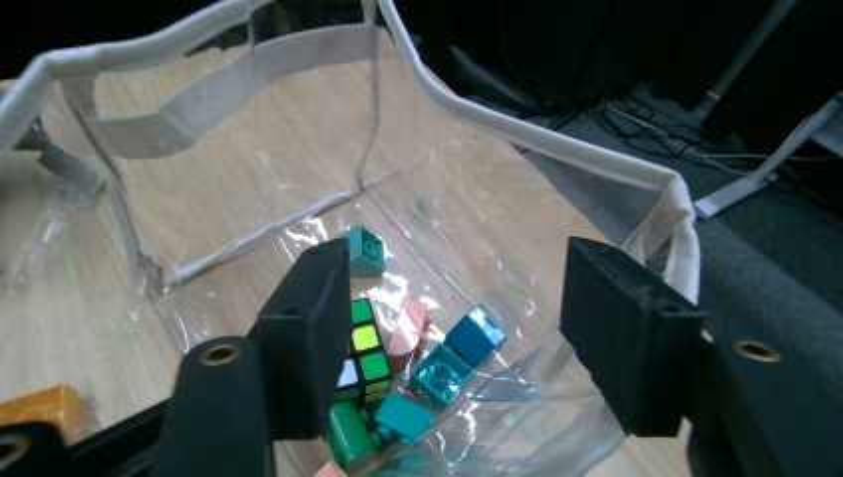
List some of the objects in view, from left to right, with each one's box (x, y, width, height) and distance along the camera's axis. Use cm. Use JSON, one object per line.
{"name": "orange toy block", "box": [0, 384, 82, 57], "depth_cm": 24.9}
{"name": "clear plastic bag", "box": [0, 0, 698, 475], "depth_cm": 37.5}
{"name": "teal toy block", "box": [328, 401, 54, 66], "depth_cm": 23.9}
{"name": "rubik's cube", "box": [334, 298, 58, 109], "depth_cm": 25.0}
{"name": "teal toy block", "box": [344, 225, 42, 53], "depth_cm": 34.6}
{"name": "blue toy block", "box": [376, 394, 57, 51], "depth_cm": 26.1}
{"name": "blue toy block", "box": [410, 344, 63, 65], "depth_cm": 29.6}
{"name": "blue toy block", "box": [443, 306, 64, 62], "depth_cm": 30.6}

